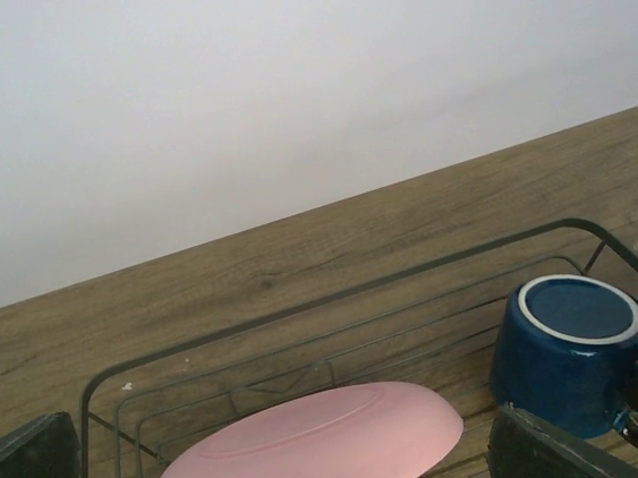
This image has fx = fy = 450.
**If this photo were cropped to just its right half, would most of the dark blue mug survive the crop?**
yes

**Would the dark blue mug be on the left or right hand side of a person looking over the camera's shoulder?**
right

